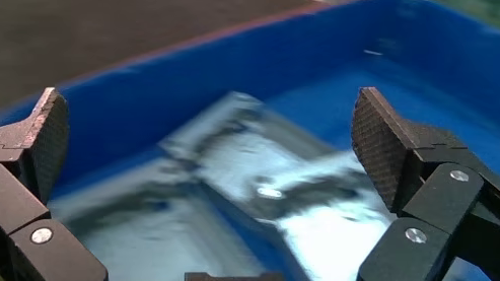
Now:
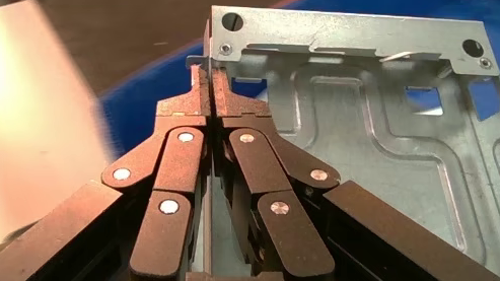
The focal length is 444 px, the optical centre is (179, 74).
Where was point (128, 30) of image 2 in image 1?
[37, 67]
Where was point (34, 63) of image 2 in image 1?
out of view
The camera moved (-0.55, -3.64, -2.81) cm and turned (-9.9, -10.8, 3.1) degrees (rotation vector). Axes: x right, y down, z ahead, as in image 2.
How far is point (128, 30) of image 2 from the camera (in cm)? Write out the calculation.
In image 1: (37, 67)
Lens distortion: small
Without the rotation = (37, 67) rotated by (9.9, 10.8, -3.1) degrees = (121, -4)
Shift in y = -4 - 30 = -34 px
Pixels from centre = -4 - 74 = -78 px
Depth = (focal length * move down - pixels from centre * move ahead) / shift = (444 * (-3.64) - (-78) * (-2.81)) / (-34) = (-1616.16 - 219.18) / (-34) = -1835.34 / (-34) = 54.0 cm
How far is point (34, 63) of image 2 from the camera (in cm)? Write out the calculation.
In image 1: out of view, so can't triangulate
Depth by eye ≈ 84.0 cm
